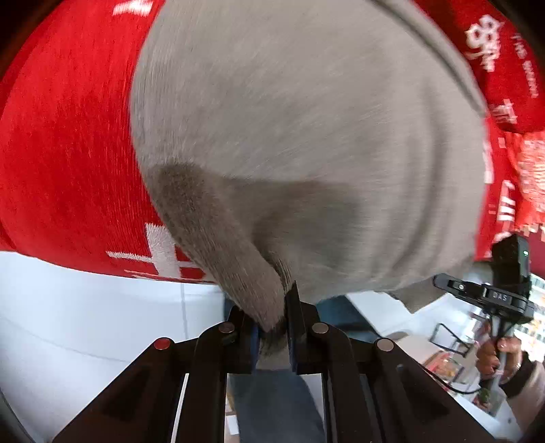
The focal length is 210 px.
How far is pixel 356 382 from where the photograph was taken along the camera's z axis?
1.98 inches

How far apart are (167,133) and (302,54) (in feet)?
0.258

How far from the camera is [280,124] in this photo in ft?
0.294

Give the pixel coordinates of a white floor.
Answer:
(85, 324)

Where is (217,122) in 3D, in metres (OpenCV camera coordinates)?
(-0.025, -0.048, 0.082)

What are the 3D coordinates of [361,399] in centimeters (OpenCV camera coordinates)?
(2.6, 5.1, 4.3)

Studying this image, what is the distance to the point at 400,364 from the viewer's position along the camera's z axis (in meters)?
0.054

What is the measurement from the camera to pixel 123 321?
652mm

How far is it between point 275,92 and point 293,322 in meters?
0.108

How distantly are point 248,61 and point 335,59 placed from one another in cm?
4.9

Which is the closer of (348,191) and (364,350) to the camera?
(364,350)

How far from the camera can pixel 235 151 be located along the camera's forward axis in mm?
89

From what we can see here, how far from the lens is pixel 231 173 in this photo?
0.093m

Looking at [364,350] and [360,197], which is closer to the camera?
[364,350]

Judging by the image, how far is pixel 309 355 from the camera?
7.2cm

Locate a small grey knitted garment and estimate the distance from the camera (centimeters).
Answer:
(307, 119), 9.2 centimeters

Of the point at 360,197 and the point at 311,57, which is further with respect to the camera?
the point at 360,197

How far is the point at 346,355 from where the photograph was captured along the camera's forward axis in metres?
0.064

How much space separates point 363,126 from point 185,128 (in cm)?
9.3
